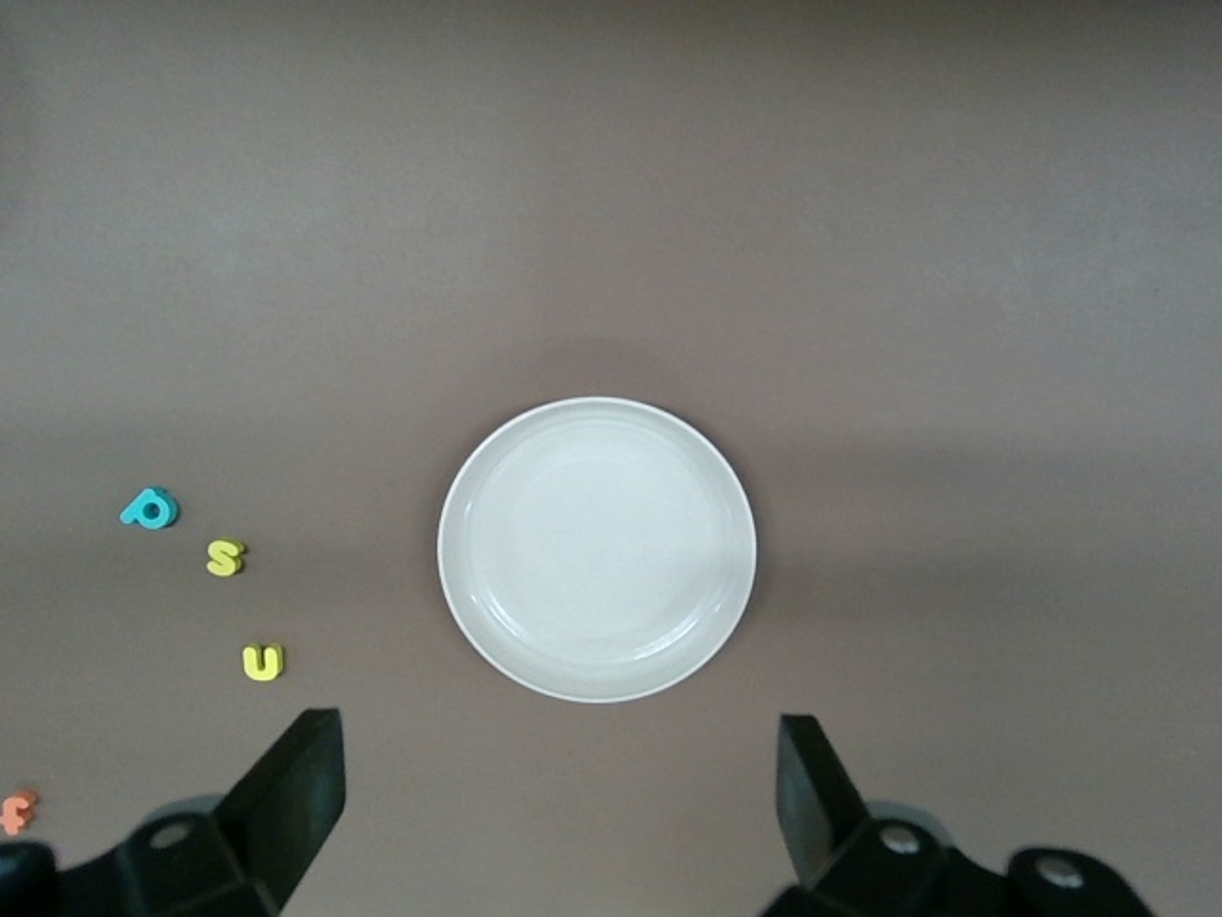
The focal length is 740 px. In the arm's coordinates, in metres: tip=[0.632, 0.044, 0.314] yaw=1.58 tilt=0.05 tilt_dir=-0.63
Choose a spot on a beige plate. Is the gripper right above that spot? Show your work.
Beige plate: at (598, 551)
Going straight down, the gripper lands at: (608, 478)
Offset right in the image ~ -0.007 m
Offset up in the image ~ -0.048 m
Image right, in the arm's axes = (cos(yaw), sin(yaw)) = (cos(1.58), sin(1.58)) = (-0.009, 1.000)
Image up, in the arm's axes = (-sin(yaw), cos(yaw)) = (-1.000, -0.009)
Move = offset right * image right + offset up * image up = -0.007 * (-0.009, 1.000) + (-0.048) * (-1.000, -0.009) = (0.048, -0.007) m
Goal = tip + move = (0.632, 0.044) + (0.048, -0.007) = (0.680, 0.037) m
Length of the move = sqrt(0.048**2 + (-0.007)**2) = 0.049 m
Lined up (within 0.02 m)? 0.049 >= 0.02, so no
